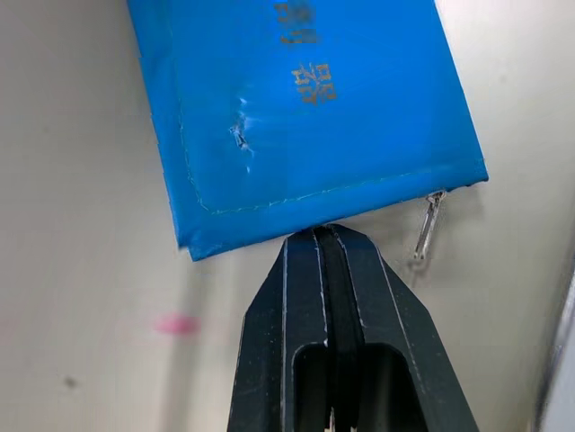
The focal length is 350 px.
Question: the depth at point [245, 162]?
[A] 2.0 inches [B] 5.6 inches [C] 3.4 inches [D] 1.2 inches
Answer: [C]

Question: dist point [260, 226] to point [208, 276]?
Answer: 1.1 inches

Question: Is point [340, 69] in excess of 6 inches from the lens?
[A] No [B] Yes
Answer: [A]

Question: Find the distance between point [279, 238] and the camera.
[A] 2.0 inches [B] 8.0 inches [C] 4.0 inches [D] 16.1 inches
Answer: [C]

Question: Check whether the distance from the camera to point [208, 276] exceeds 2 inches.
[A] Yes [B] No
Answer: [A]

